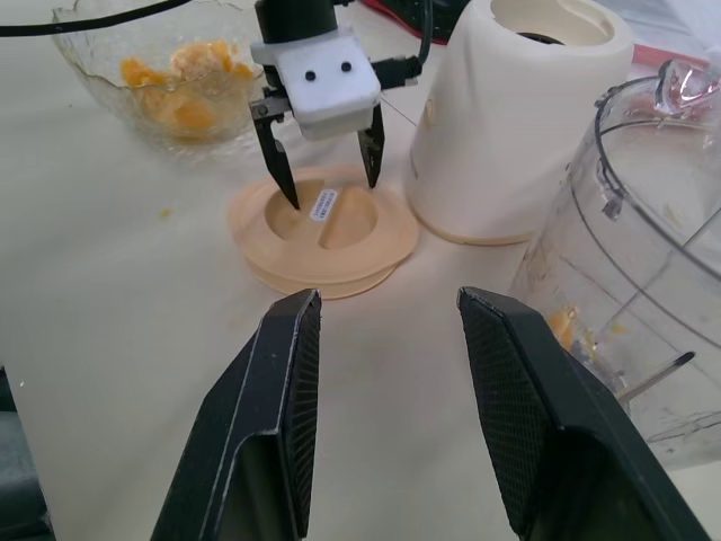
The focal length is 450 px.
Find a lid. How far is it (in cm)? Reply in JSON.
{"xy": [335, 195], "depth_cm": 32.7}
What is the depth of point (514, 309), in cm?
7.8
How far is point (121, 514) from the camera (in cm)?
21.6
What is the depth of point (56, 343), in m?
0.267
